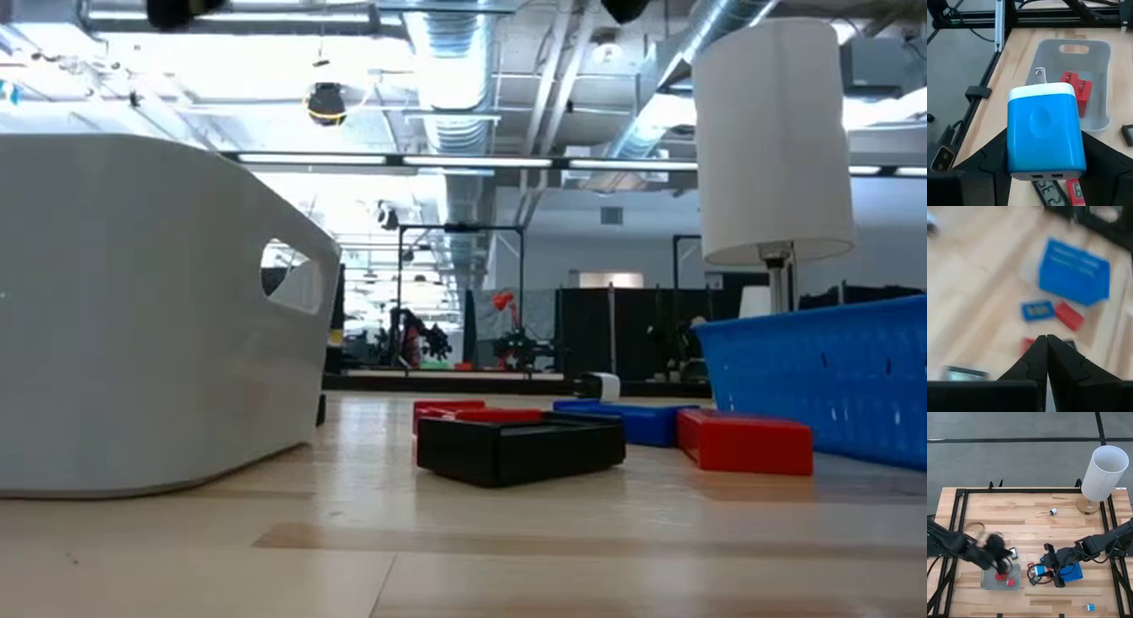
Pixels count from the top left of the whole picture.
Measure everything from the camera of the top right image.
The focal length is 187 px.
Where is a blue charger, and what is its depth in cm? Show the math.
Pixel: (1044, 132)
Endpoints: (1046, 80), (1046, 180)
Size in the image = 180 - 80 = 100 px
Real size: about 4.5 cm
Distance from the camera = focal length * real size / size in the image = 187 * 4.5 / 100 = 8.4 cm
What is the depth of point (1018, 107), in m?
0.08
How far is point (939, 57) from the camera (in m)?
1.93
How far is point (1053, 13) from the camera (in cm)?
55.2
